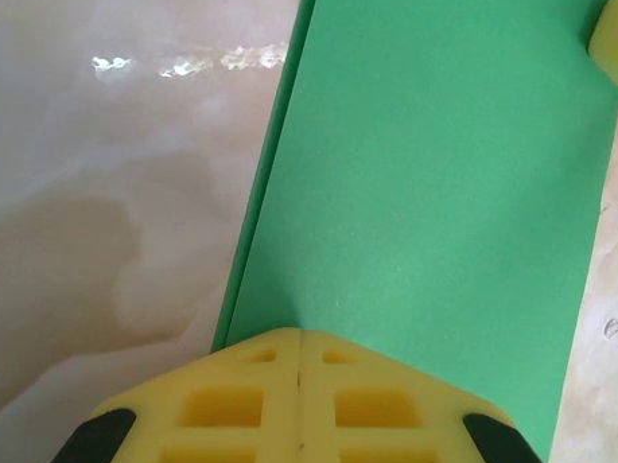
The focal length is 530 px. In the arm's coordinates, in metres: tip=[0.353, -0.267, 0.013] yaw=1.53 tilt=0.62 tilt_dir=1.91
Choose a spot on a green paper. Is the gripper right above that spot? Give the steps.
Green paper: pixel (422, 218)
Where the gripper would land: (296, 351)
Offset right in the image ≈ 0.026 m
Offset up in the image ≈ 0.021 m
Image right, in the arm's axes = (cos(yaw), sin(yaw)) = (cos(1.53), sin(1.53)) = (0.041, 0.999)
Image up, in the arm's axes = (-sin(yaw), cos(yaw)) = (-0.999, 0.041)
Move = offset right * image right + offset up * image up = 0.026 * (0.041, 0.999) + 0.021 * (-0.999, 0.041) = (-0.020, 0.027) m
Target = tip + move = (0.353, -0.267) + (-0.020, 0.027) = (0.333, -0.240) m
Distance to move = sqrt((-0.020)^2 + 0.027^2) = 0.034 m
Lined up (within 0.02 m)? 0.034 >= 0.02, so no
